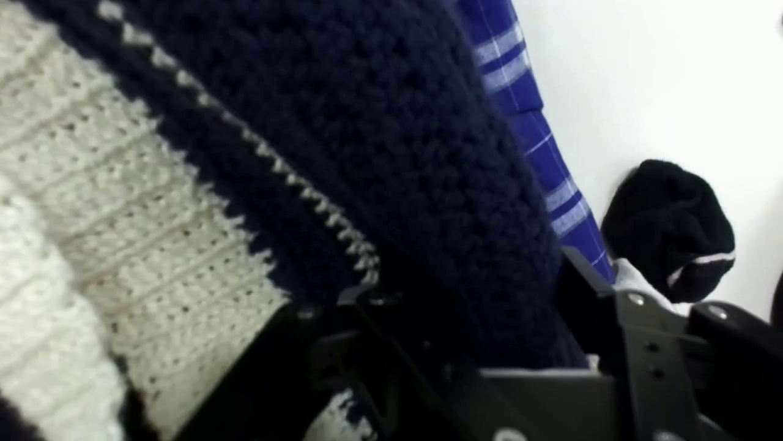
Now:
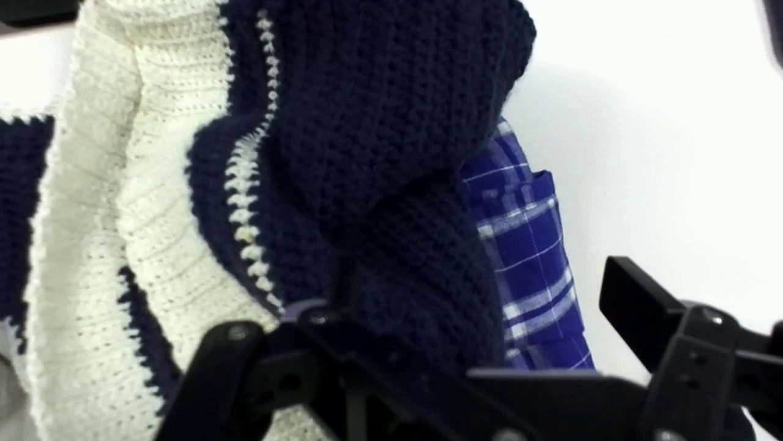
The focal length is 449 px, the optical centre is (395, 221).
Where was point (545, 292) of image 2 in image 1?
[496, 49]
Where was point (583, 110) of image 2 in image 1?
out of view
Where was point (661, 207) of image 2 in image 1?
out of view
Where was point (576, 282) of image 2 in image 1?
[534, 68]
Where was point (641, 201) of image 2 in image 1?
out of view
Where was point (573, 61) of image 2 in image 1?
out of view
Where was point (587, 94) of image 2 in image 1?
out of view
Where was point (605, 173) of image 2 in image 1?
out of view
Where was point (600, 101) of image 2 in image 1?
out of view
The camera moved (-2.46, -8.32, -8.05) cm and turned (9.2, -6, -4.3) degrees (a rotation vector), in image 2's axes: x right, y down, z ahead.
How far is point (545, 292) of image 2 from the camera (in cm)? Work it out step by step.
Match in image 1: (496, 49)
Lens distortion: small
Corrected for the turn = (496, 49) rotated by (-9.2, 6, 4.3) degrees = (551, 133)
Shift in y = 133 − 292 = -159 px
Pixels from centre = 133 − 221 = -88 px
Depth = (focal length × move down − pixels from centre × move ahead) / shift = (449 × (-8.32) − (-88) × (-8.05)) / (-159) = (-3735.68 − 708.4) / (-159) = -4444.08 / (-159) = 28.0 cm
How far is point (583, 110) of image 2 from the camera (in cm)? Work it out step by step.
Match in image 1: out of view, so can't triangulate
Depth ≈ 33.7 cm
